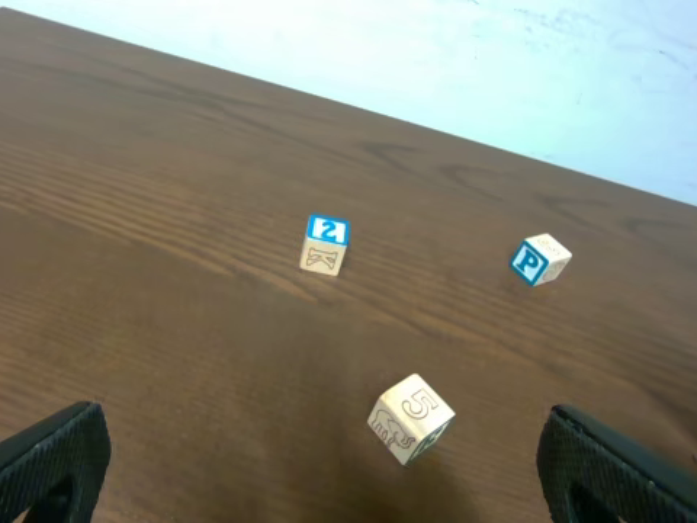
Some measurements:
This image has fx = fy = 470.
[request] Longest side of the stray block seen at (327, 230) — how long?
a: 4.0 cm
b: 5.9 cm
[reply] a
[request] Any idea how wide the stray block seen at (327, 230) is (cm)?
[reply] 2.8 cm
